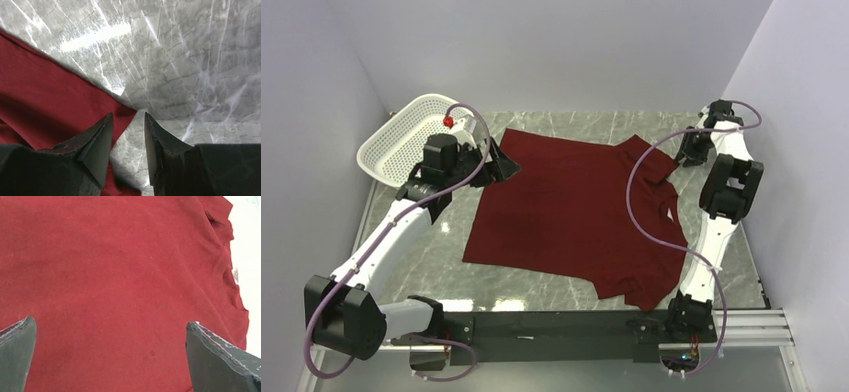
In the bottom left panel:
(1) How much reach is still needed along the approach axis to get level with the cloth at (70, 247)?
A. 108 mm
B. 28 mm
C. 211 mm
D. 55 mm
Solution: C
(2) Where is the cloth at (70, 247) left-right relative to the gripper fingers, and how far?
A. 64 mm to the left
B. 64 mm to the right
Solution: A
